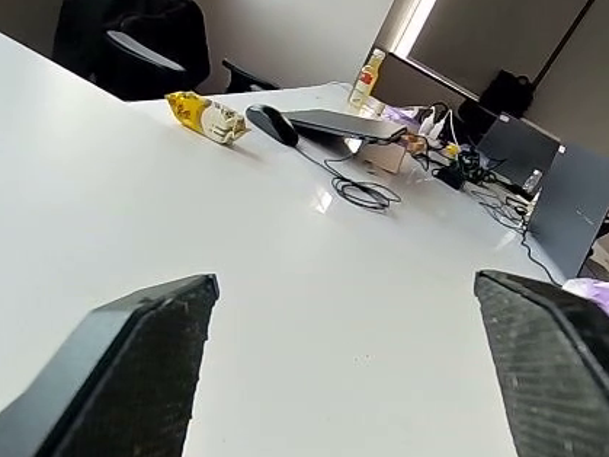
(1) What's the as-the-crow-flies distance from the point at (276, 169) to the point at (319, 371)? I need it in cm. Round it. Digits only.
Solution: 37
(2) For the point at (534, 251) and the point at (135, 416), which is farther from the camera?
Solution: point at (534, 251)
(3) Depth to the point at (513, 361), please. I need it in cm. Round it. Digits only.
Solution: 8
